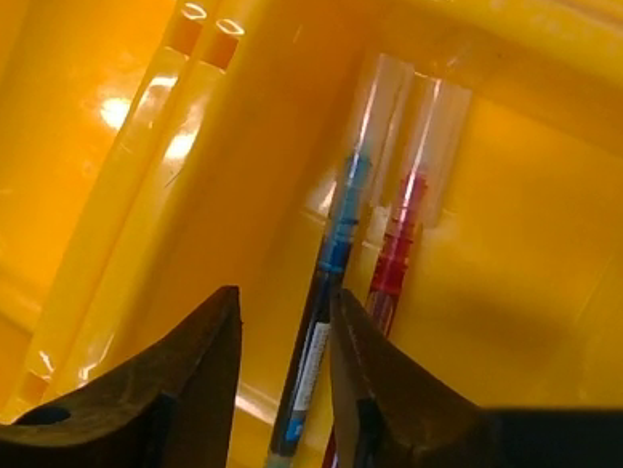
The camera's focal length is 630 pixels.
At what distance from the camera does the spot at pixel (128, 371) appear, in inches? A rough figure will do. 4 inches.
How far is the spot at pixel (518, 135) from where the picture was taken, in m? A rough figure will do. 0.19 meters.
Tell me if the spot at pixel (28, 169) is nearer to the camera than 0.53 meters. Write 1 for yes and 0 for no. 1
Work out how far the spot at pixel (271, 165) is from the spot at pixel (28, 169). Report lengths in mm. 109 millimeters.
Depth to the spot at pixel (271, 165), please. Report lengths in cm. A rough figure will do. 17 centimeters.
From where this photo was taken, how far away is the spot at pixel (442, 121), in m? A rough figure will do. 0.19 meters.
